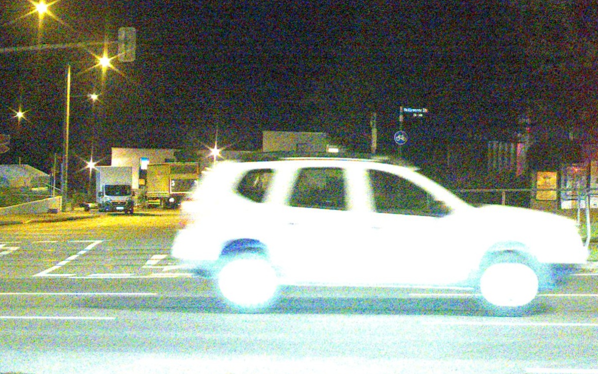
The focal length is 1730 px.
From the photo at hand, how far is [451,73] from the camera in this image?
57976 millimetres

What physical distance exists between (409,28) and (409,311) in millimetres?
41186

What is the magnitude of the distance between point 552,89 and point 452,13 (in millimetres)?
6123

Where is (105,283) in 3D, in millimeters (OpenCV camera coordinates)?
(-2533, 1244, 22724)

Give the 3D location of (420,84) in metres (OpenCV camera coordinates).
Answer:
(4.07, -3.41, 58.31)

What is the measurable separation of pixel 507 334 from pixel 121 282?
25.1ft

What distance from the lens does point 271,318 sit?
17480 millimetres

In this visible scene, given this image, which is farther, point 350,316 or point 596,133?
point 596,133

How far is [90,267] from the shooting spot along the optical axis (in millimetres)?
26783

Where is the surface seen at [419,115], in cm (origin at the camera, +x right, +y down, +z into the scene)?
(382, -226, 5520)

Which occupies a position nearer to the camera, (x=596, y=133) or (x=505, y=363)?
(x=505, y=363)

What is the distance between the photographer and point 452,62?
57840 millimetres

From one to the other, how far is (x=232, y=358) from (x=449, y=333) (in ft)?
9.61

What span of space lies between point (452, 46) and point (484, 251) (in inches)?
1588

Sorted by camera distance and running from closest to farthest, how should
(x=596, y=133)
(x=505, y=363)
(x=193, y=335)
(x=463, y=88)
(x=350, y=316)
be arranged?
1. (x=505, y=363)
2. (x=193, y=335)
3. (x=350, y=316)
4. (x=596, y=133)
5. (x=463, y=88)

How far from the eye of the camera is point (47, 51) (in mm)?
52427

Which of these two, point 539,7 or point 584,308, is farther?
point 539,7

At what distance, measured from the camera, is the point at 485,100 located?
57.8 m

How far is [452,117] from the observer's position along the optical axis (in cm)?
5801

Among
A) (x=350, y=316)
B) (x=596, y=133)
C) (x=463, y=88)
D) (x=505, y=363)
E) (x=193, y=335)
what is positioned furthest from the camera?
(x=463, y=88)

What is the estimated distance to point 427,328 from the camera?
54.5 feet

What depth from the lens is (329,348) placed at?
15.0m

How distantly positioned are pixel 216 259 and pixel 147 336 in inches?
93.2
